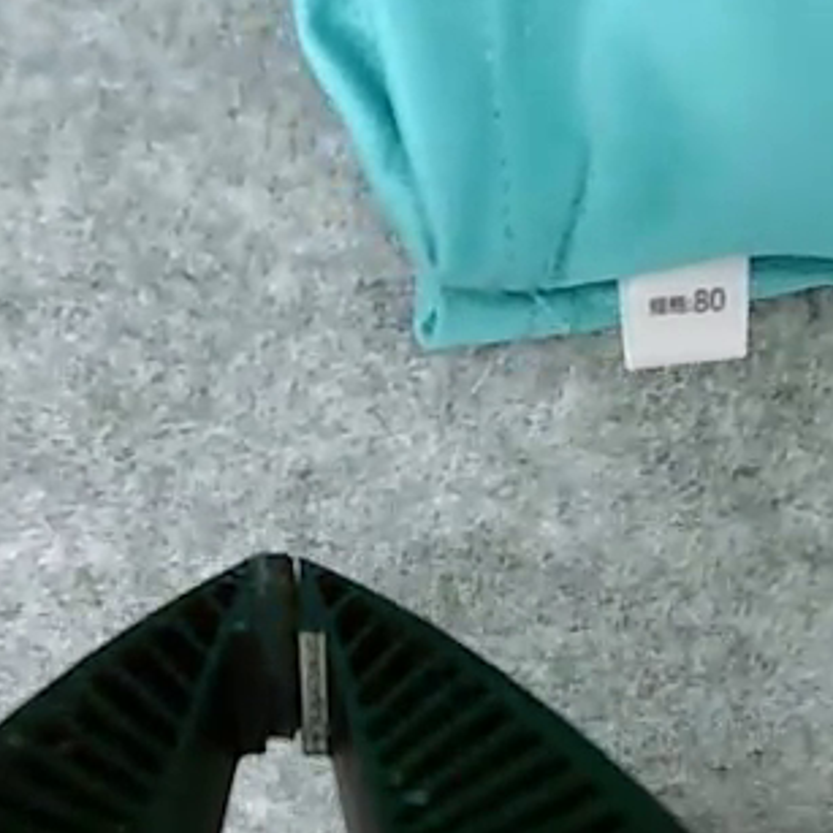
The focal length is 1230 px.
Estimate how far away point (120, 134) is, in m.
0.146
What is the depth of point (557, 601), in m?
0.179
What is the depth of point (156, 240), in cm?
15.2
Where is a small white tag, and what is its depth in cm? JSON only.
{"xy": [685, 316], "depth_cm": 14.9}
